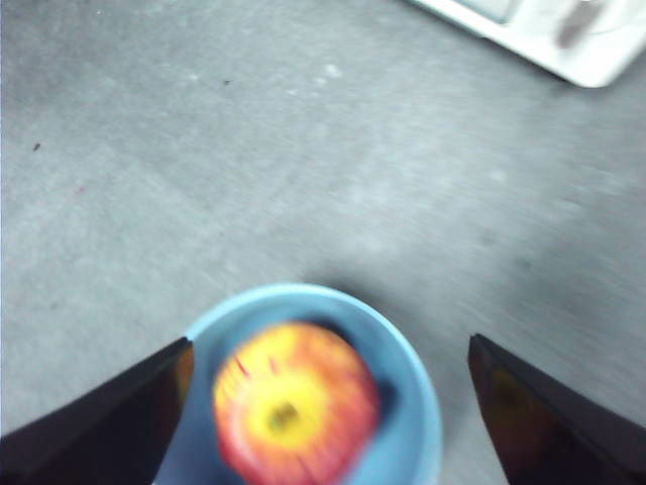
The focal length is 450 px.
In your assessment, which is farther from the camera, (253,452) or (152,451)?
(253,452)

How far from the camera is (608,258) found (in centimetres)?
26.3

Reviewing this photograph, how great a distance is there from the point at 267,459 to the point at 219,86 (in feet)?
0.725

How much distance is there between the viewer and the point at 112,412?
0.279 feet

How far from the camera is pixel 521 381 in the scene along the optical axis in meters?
0.094

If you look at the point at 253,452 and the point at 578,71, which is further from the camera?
the point at 578,71

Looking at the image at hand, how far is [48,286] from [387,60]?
9.64 inches

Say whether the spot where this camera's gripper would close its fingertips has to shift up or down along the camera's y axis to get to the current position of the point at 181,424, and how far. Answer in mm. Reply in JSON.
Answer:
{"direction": "down", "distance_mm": 51}

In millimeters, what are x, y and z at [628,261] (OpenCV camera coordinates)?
(171, 12, 263)

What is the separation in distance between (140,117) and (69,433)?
0.810 ft

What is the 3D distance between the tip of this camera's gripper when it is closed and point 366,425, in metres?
0.076

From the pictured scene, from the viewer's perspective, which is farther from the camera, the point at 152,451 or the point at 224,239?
the point at 224,239

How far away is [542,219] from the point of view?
10.60 inches

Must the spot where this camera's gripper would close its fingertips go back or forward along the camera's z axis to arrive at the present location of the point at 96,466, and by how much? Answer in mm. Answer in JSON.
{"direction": "back", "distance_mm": 42}

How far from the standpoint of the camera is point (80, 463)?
3.01 inches

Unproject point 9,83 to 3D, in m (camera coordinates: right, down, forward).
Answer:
(-0.206, -0.101, 0.291)

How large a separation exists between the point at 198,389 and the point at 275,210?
0.109 meters

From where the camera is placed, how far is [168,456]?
0.191m

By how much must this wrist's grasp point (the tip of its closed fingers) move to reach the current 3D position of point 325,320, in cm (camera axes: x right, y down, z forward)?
(-0.4, 0.9, 10.0)

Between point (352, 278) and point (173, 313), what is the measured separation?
0.336ft

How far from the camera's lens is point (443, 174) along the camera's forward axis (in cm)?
27.6

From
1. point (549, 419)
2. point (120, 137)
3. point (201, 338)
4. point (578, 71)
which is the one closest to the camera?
point (549, 419)

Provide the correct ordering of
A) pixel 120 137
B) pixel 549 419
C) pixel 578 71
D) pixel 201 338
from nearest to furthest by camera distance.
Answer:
pixel 549 419 → pixel 201 338 → pixel 578 71 → pixel 120 137

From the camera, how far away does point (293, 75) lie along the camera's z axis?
0.963 feet

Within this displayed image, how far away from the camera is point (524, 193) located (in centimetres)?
27.3

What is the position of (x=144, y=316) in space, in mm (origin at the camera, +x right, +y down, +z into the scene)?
(-103, 42, 253)

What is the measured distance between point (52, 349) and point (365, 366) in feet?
0.567
